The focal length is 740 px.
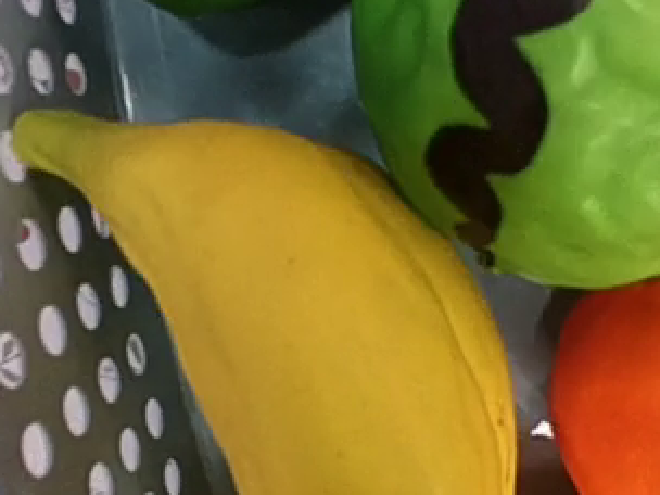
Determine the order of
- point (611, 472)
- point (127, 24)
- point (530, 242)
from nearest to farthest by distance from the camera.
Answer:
point (530, 242)
point (611, 472)
point (127, 24)

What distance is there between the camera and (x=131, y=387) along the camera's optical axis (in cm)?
14.7

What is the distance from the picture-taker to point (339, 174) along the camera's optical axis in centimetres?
9.3

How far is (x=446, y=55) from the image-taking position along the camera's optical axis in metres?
0.092

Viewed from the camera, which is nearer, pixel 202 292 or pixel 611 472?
pixel 202 292

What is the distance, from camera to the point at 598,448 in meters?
0.124

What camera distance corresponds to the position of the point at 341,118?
0.534ft

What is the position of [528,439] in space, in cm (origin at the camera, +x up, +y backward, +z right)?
(-4.8, -17.5, 4.8)

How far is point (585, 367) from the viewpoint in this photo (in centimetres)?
12.8

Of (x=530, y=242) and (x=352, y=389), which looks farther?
(x=530, y=242)

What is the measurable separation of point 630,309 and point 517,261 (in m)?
0.032

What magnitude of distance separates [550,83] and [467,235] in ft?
0.097

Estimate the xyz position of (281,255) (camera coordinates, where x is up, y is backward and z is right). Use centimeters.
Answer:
(-0.1, -8.1, -0.5)

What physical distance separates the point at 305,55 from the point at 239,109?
0.75 inches

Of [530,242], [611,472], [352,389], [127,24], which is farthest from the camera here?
[127,24]

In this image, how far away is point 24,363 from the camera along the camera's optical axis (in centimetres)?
10.8

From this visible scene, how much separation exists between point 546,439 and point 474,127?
109 mm

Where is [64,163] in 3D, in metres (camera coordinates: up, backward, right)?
(0.012, -0.106, -0.040)

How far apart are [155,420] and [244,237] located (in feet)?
0.283

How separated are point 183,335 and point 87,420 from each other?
0.162ft

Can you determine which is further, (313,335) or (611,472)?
(611,472)

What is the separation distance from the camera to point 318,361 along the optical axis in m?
0.078

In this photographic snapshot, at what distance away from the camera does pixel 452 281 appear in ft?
0.357
